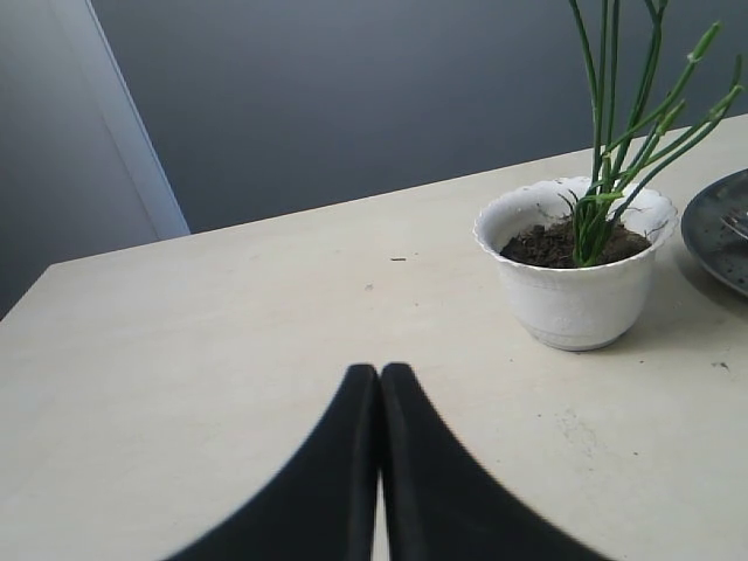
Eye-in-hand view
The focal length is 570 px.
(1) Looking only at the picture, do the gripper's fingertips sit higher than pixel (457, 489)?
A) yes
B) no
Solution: A)
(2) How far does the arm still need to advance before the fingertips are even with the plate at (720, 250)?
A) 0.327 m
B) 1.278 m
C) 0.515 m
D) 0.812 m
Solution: A)
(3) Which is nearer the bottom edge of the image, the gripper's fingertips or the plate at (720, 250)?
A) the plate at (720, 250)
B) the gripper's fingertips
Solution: B)
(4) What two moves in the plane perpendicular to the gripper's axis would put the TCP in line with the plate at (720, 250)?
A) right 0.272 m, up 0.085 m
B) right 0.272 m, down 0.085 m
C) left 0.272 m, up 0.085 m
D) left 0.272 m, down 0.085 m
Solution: B)
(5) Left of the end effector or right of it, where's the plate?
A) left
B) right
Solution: B)
